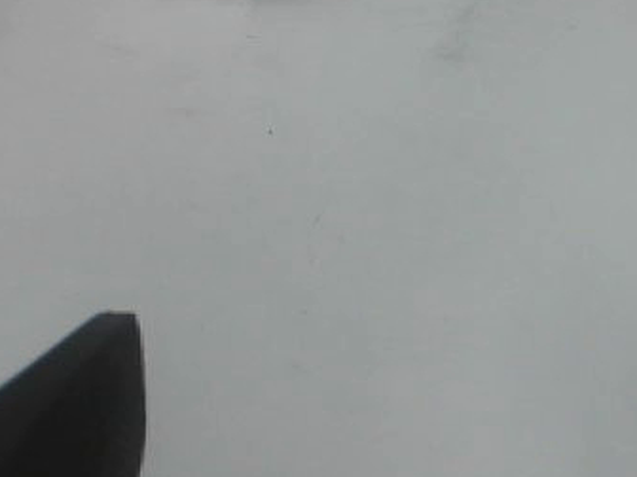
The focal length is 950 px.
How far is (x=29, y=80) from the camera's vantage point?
0.513 m

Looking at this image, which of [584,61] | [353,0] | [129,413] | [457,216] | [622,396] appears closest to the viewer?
[129,413]

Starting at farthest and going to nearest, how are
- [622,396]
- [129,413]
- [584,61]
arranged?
[584,61]
[622,396]
[129,413]

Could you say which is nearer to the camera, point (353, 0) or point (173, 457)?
point (173, 457)

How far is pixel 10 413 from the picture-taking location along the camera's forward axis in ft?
0.310

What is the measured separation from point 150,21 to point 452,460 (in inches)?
11.87

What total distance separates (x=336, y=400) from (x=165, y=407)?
0.221ft

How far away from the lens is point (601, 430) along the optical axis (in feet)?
1.185

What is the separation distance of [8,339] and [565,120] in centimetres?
27.0

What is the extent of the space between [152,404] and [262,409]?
4.4cm

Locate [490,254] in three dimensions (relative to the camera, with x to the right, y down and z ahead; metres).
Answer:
(0.075, 0.007, 0.413)

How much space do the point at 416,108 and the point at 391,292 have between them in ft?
0.354

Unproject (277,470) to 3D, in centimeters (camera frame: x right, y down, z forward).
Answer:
(-1.4, 8.6, 37.0)

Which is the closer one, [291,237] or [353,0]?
[291,237]

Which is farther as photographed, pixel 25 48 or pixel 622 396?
pixel 25 48

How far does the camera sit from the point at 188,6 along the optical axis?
1.757 feet

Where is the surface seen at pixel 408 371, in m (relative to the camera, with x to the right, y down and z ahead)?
(0.036, 0.053, 0.386)

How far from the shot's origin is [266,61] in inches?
19.73

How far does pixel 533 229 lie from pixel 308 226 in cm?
10.2

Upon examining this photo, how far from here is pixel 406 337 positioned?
0.395 metres

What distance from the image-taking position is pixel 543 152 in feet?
1.454

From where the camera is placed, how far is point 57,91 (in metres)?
0.506

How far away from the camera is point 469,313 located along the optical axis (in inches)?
15.65
